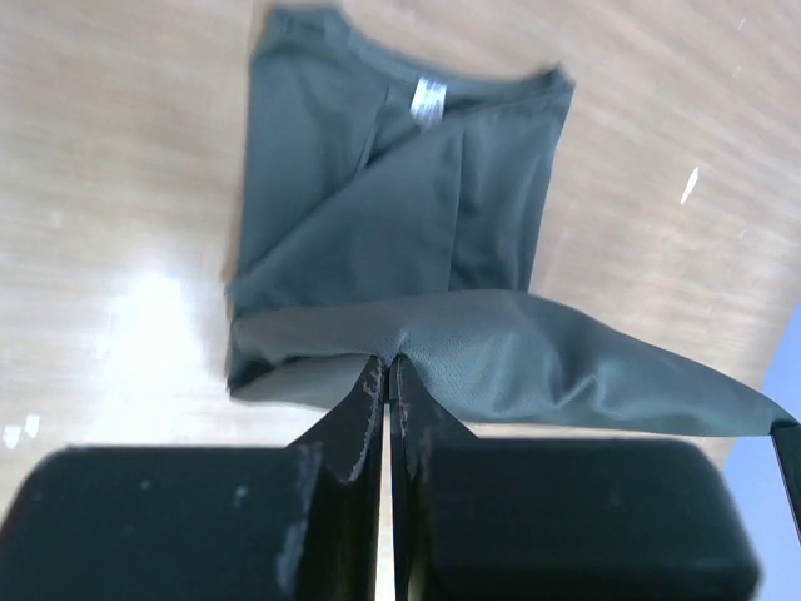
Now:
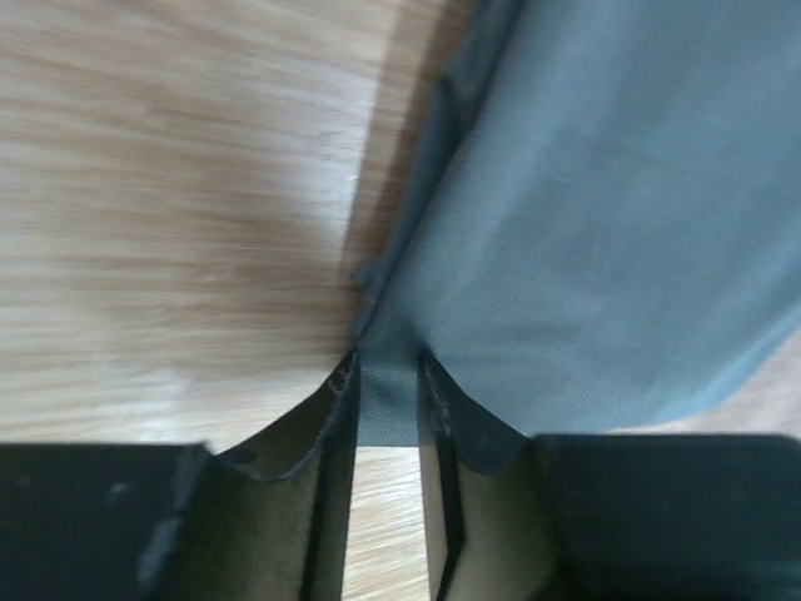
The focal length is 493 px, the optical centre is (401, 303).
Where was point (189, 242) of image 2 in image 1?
[73, 128]
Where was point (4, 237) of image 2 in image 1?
out of view
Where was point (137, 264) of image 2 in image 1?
[43, 135]
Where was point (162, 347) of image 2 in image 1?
[54, 188]
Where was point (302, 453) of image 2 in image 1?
on the gripper
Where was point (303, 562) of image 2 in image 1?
on the gripper
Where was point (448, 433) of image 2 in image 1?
on the gripper
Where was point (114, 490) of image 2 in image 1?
on the gripper
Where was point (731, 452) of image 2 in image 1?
on the gripper
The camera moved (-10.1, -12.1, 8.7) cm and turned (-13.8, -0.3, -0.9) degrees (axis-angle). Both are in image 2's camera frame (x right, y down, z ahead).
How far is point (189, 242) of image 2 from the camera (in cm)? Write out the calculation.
Match in image 1: (73, 128)
Lens distortion: small
Corrected for the turn = (73, 128) rotated by (13.8, 0.3, 0.9) degrees = (39, -27)
Parallax in y = -27 - 242 = -269 px
Pixels from centre = -27 - 303 = -330 px
Depth = (focal length · move down - pixels from centre · move ahead) / parallax = (493 · (-12.1) - (-330) · 8.7) / (-269) = (-5965.3 - (-2871)) / (-269) = -3094.3 / (-269) = 11.5 cm
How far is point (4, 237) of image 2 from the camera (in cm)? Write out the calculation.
Match in image 1: out of view, so can't triangulate
Depth by eye ≈ 9.6 cm
